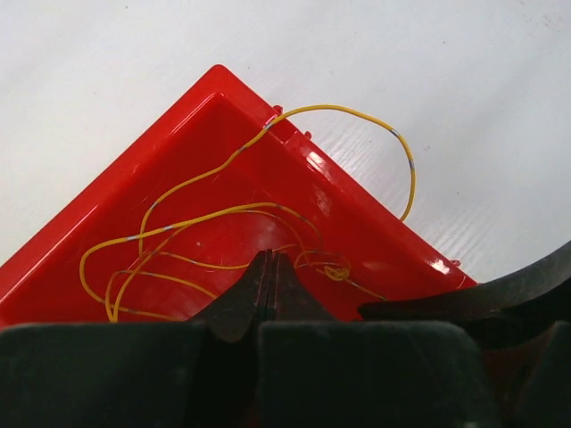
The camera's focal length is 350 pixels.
Q1. Find the distance between the surface at (487, 41) and the surface at (394, 81). A rough figure will do.
A1. 7 centimetres

Q2. quick q: the surface at (467, 312) farther from cam than the surface at (475, 40)?
A2. nope

Q3. Estimate how far the surface at (475, 40) lies from the surface at (220, 325) in the physical scene. A rough figure will do.
A3. 25 centimetres

Q4. In this picture, how far from the camera is the surface at (373, 169)? A rough figure will do.
A4. 21 centimetres

Q5. Estimate how far from the lens the surface at (89, 226) is. A rough figure will do.
A5. 12 centimetres

Q6. Quick one: depth of the surface at (394, 81)? A rough figure will do.
A6. 22 centimetres

